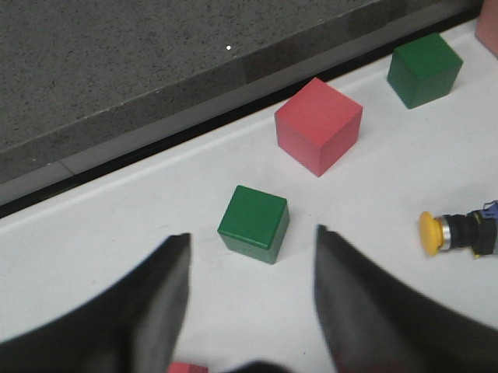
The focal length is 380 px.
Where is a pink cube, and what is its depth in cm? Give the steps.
Pixel: (319, 120)
Endpoints: (289, 153), (347, 96)
Apparent size = sqrt((347 - 289)**2 + (153 - 96)**2) = 81 px
Real size ~ 8.2 cm
Depth = focal length * real size / apparent size = 380 * 8.2 / 81 = 38.5 cm
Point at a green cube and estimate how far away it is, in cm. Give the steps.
Pixel: (254, 221)
Endpoints: (243, 253), (264, 192)
Apparent size = sqrt((264 - 243)**2 + (253 - 192)**2) = 65 px
Real size ~ 6.2 cm
Depth = focal length * real size / apparent size = 380 * 6.2 / 65 = 36.2 cm
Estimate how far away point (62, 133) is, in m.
0.362
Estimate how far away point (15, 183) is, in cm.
40.9
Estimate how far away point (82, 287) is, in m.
0.383
